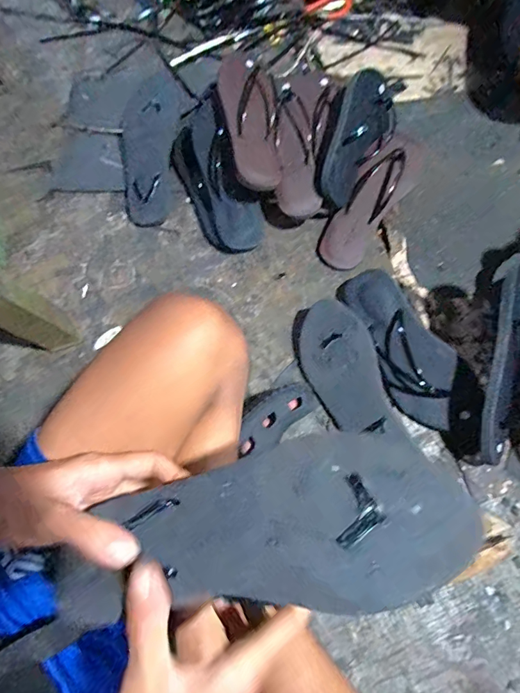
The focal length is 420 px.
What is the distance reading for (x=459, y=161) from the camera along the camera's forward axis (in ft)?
2.347

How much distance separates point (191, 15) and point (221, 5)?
0.065 meters

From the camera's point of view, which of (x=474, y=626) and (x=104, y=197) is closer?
(x=474, y=626)

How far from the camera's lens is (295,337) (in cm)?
61.3

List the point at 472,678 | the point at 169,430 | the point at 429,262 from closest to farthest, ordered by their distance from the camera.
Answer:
the point at 169,430 → the point at 472,678 → the point at 429,262

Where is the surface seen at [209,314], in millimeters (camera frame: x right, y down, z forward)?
(-45, -28, 368)

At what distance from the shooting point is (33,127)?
0.794m

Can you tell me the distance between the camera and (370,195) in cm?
65.0

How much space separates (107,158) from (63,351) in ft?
1.167

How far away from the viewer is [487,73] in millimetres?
792

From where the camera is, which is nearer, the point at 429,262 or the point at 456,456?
the point at 456,456

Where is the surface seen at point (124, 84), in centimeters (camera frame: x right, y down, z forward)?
(-25.5, -49.2, 78.9)

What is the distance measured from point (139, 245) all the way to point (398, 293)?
413mm

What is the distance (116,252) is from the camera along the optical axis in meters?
0.680

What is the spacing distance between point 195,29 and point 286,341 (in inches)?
27.71

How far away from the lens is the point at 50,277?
66.9 centimetres

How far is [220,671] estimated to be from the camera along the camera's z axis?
0.809 feet

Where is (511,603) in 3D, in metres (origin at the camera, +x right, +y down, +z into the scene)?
(0.305, 0.311, 0.509)

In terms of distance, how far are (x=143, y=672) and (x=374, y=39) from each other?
3.418 feet

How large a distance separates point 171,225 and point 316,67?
1.426ft

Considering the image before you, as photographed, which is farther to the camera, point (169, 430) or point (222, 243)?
point (222, 243)

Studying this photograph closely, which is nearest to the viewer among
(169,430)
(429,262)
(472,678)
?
(169,430)

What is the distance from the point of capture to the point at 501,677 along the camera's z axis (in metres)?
0.482
